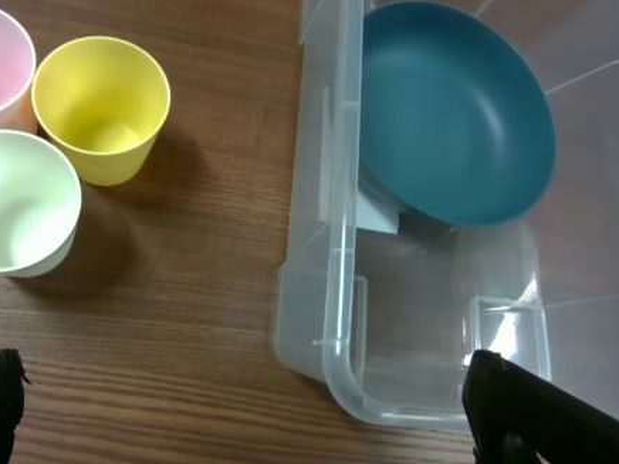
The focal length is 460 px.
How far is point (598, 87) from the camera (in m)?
0.379
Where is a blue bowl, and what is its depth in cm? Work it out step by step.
Pixel: (459, 132)
Edges: (457, 10), (457, 224)
Span in pixels = 224 - 10 = 214 px
Real span ≈ 18.3 cm
Depth = focal length * real span / span in pixels = 460 * 18.3 / 214 = 39.3 cm
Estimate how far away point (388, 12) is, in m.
0.380
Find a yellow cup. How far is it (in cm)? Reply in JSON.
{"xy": [101, 87], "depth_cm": 31.1}
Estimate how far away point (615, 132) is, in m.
0.360
